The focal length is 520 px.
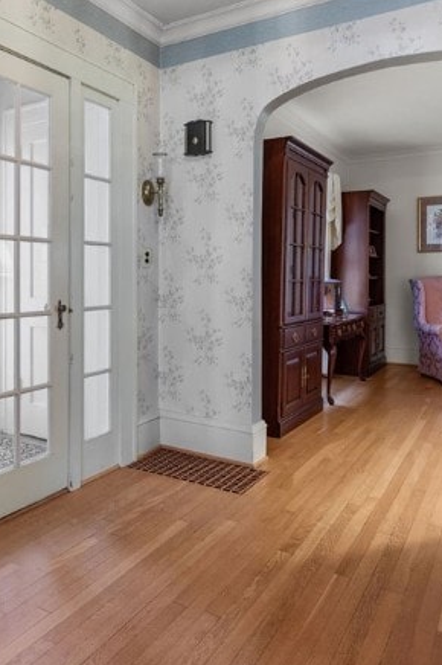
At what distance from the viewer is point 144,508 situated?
2.61 m

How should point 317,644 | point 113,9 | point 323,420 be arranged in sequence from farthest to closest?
point 323,420, point 113,9, point 317,644

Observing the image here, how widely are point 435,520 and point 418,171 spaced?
16.8ft

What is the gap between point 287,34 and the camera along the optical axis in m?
2.80

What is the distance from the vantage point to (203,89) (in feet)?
10.1

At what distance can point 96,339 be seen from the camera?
2983 mm

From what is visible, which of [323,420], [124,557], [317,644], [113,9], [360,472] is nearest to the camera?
[317,644]

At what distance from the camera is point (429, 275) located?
6645mm

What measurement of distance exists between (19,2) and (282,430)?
121 inches

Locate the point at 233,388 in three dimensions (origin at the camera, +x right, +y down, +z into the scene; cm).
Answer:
(7, 32, 322)

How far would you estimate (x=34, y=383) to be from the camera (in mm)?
2524

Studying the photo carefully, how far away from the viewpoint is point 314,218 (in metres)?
4.23

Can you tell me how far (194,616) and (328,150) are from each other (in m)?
5.56

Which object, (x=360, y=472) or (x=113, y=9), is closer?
(x=113, y=9)

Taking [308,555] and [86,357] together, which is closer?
[308,555]

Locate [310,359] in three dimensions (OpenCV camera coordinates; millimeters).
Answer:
(697, 185, 4281)

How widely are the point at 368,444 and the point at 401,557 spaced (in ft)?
4.69

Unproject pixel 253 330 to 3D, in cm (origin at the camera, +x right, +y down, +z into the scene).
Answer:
(19, -3, 314)

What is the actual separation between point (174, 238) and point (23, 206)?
113 centimetres

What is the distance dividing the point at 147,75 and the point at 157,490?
2.45 metres

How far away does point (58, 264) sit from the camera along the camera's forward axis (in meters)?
2.55

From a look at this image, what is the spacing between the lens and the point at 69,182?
2550mm

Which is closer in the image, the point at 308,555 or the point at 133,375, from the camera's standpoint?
the point at 308,555
